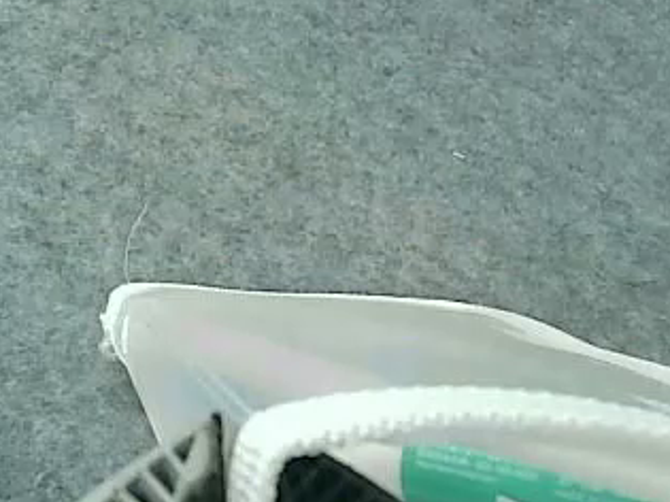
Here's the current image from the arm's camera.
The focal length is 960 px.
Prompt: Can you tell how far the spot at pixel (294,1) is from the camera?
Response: 37 centimeters.

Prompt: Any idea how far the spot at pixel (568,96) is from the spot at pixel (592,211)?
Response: 5 centimeters.

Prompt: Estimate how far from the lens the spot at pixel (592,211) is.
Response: 35 centimeters.

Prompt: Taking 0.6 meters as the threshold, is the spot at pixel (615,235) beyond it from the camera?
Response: No.

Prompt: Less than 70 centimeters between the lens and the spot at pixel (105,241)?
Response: Yes.

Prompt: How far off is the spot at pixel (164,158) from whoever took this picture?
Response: 33 centimeters.

